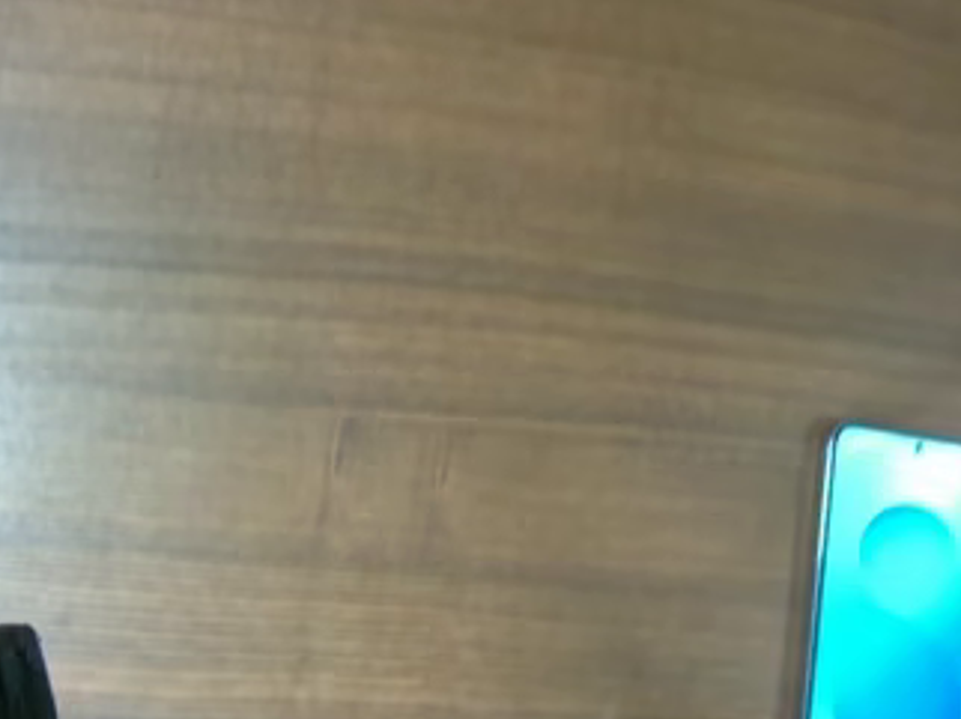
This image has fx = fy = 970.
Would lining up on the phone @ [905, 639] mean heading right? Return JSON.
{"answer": true}

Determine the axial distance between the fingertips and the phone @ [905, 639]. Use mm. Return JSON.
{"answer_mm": 195}

